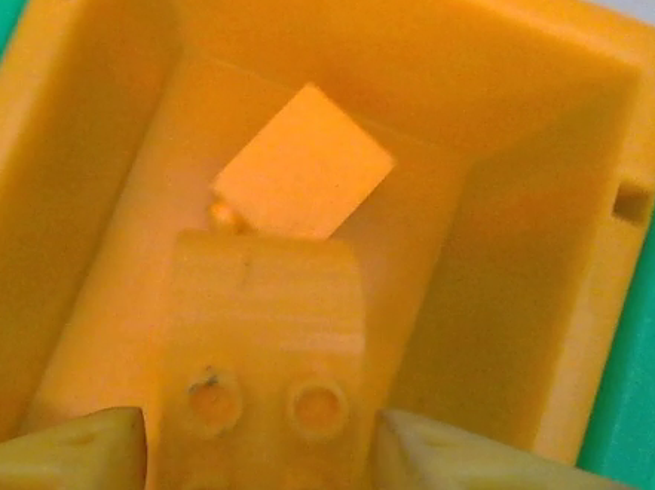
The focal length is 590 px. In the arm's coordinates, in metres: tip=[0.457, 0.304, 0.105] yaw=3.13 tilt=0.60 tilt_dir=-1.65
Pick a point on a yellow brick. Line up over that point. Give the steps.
Yellow brick: at (263, 348)
Where the gripper would land: (261, 437)
Error right in the picture ~ 0.001 m
Error up in the picture ~ 0.015 m
Picture right, in the arm's axes = (cos(yaw), sin(yaw)) = (cos(3.13), sin(3.13)) = (-1.000, 0.012)
Picture up, in the arm's axes = (-sin(yaw), cos(yaw)) = (-0.012, -1.000)
Move = error right * picture right + error up * picture up = 0.001 * (-1.000, 0.012) + 0.015 * (-0.012, -1.000) = (-0.001, -0.015) m
New position = tip + move = (0.457, 0.304) + (-0.001, -0.015) = (0.456, 0.289) m
Distance to move = sqrt((-0.001)**2 + (-0.015)**2) = 0.015 m
Lined up already (within 0.02 m)? 0.015 < 0.02, so yes
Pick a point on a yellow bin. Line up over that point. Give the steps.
Yellow bin: at (5, 170)
Where the gripper would land: (261, 437)
Error right in the picture ~ -0.045 m
Error up in the picture ~ 0.044 m
Picture right, in the arm's axes = (cos(yaw), sin(yaw)) = (cos(3.13), sin(3.13)) = (-1.000, 0.012)
Picture up, in the arm's axes = (-sin(yaw), cos(yaw)) = (-0.012, -1.000)
Move = error right * picture right + error up * picture up = -0.045 * (-1.000, 0.012) + 0.044 * (-0.012, -1.000) = (0.044, -0.045) m
New position = tip + move = (0.457, 0.304) + (0.044, -0.045) = (0.501, 0.259) m
Distance to move = sqrt(0.044**2 + (-0.045)**2) = 0.063 m
Lined up already (within 0.02 m)? 0.063 >= 0.02, so no
